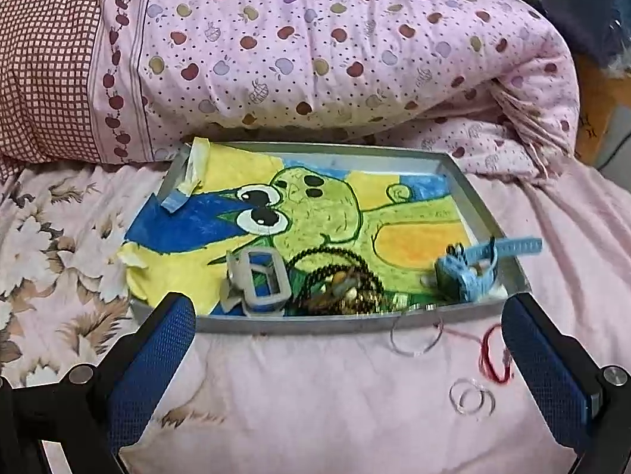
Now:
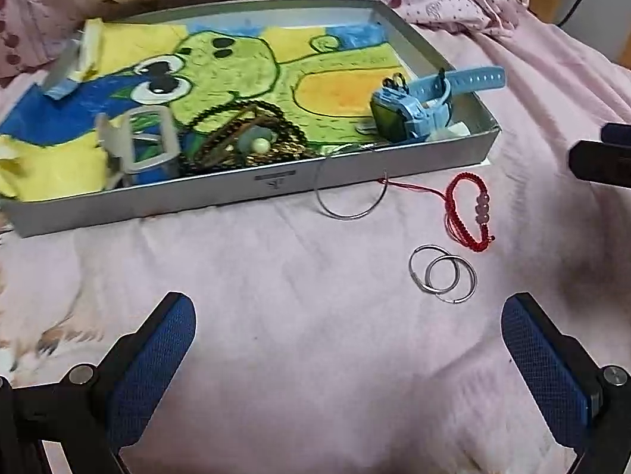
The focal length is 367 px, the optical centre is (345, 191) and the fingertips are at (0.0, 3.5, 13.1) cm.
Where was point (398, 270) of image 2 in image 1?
[441, 395]
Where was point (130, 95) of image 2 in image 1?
[235, 220]
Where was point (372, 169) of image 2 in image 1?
[432, 318]
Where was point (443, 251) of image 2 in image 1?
[474, 384]
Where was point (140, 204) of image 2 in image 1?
[255, 328]
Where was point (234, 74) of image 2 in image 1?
[325, 216]
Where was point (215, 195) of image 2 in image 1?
[314, 328]
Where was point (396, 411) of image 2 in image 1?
out of view
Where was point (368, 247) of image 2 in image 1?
[422, 379]
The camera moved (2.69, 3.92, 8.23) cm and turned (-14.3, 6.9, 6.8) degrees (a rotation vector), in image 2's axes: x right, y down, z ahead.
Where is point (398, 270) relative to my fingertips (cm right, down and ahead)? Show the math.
In image 1: (441, 395)
Lens distortion: too large to triangulate
Depth: about 19.2 cm
Right of the camera = (x - centre x) * depth / focal length = (398 - 345) * 19.2 / 367 = 2.8 cm
Down from the camera = (y - centre y) * depth / focal length = (270 - 191) * 19.2 / 367 = 4.1 cm
Offset = (right, down, depth) - fingertips = (2.8, 4.1, 19.2) - (0.0, 3.5, 13.1) = (2.8, 0.6, 6.1) cm
Between the fingers? no
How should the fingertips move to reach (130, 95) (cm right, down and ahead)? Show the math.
In image 1: (235, 220)
Lens distortion: too large to triangulate
Depth: about 27.1 cm
Right of the camera: about -18.7 cm
Down from the camera: about -8.4 cm
Offset = (right, down, depth) - fingertips = (-18.7, -8.4, 27.1) - (0.0, 3.5, 13.1) = (-18.7, -11.9, 14.0) cm
Between the fingers? no
